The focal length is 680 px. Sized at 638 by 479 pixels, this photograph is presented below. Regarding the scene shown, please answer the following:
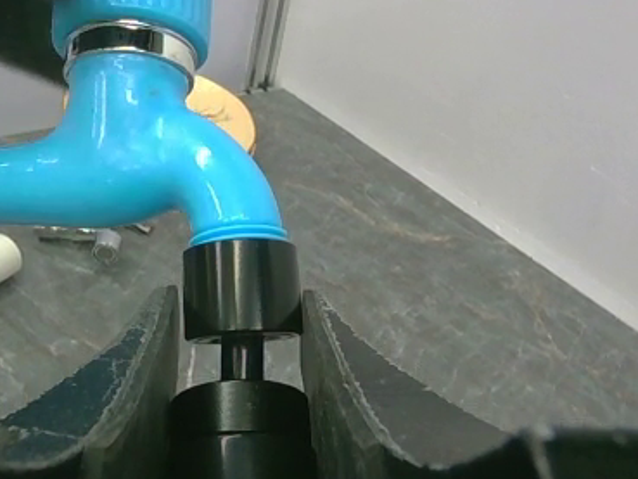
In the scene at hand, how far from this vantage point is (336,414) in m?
0.085

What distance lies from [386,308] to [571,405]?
0.521ft

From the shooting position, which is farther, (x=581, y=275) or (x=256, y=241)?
(x=581, y=275)

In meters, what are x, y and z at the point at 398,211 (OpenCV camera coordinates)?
(0.082, -0.029, 0.718)

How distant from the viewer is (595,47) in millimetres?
632

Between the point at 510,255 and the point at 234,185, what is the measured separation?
60.1 centimetres

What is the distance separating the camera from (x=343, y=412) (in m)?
0.086

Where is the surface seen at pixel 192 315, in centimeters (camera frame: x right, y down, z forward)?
(-2.4, 1.4, 12.7)

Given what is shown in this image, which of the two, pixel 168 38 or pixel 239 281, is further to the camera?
pixel 168 38

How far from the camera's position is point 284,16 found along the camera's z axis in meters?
0.906

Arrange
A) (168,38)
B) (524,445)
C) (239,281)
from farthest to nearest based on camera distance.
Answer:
1. (168,38)
2. (239,281)
3. (524,445)

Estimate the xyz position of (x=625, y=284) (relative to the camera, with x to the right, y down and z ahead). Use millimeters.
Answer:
(288, 42, 669)

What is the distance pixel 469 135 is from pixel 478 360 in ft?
0.938

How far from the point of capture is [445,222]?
2.370ft

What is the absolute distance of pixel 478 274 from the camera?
65.9cm

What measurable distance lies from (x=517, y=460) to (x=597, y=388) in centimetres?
58.0

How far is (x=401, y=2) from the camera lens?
76.9 cm

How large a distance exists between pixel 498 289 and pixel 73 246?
1.264 feet

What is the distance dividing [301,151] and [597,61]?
316 millimetres

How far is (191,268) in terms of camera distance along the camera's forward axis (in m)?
0.130

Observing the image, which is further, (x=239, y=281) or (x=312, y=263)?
(x=312, y=263)

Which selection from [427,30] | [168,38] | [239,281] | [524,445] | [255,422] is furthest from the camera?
[427,30]

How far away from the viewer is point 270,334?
0.117 meters
